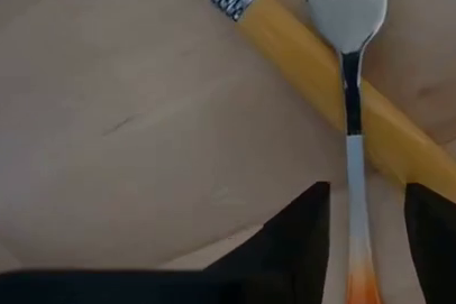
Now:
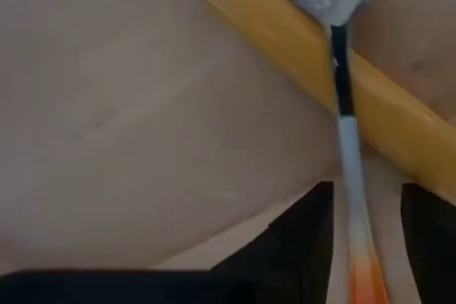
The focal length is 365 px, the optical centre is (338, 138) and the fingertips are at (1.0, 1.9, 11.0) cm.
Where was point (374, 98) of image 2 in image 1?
[379, 119]
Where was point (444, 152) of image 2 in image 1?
[437, 175]
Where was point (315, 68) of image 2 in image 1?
[328, 90]
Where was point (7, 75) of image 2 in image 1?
[35, 77]
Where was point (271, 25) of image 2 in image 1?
[292, 50]
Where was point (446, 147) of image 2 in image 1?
[439, 171]
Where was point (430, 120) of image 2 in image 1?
[427, 143]
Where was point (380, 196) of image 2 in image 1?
[379, 213]
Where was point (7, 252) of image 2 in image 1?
[6, 244]
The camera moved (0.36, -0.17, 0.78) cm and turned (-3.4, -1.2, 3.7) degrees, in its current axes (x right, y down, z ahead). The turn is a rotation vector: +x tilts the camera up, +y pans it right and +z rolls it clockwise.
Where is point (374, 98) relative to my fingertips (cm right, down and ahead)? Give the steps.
Same point in image 1: (379, 119)
Lens distortion: small
With the camera's turn undone = (379, 119) rotated by (3.4, 1.2, -3.7) degrees = (385, 94)
Parallax in x = 385 - 374 = 11 px
Pixels from centre = 385 - 338 = 47 px
Depth = (focal length * move right - pixels from centre * move ahead) / parallax = (365 * 0.36 - 47 * 0.78) / 11 = (131.4 - 36.66) / 11 = 94.74 / 11 = 8.6 cm
Right of the camera = (x - centre x) * depth / focal length = (374 - 338) * 8.6 / 365 = 0.8 cm
Down from the camera = (y - centre y) * depth / focal length = (98 - 138) * 8.6 / 365 = -0.9 cm
Offset = (right, down, depth) - fingertips = (0.8, -0.9, 8.6) - (1.0, 1.9, 11.0) = (-0.2, -2.8, -2.4) cm
Would closing now pinch that exact spot? no
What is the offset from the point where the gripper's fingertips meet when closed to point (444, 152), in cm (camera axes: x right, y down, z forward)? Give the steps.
Same point in image 1: (437, 175)
Lens distortion: small
With the camera's turn undone = (437, 175) rotated by (3.4, 1.2, -3.7) degrees = (446, 147)
Parallax in y = 147 - 152 = -5 px, too small to triangulate
Estimated depth ~ 9.8 cm
Right of the camera = (x - centre x) * depth / focal length = (444 - 338) * 9.8 / 365 = 2.8 cm
Down from the camera = (y - centre y) * depth / focal length = (152 - 138) * 9.8 / 365 = 0.4 cm
Offset = (right, down, depth) - fingertips = (2.8, 0.4, 9.8) - (1.0, 1.9, 11.0) = (1.8, -1.5, -1.2) cm
Would closing now pinch that exact spot? no
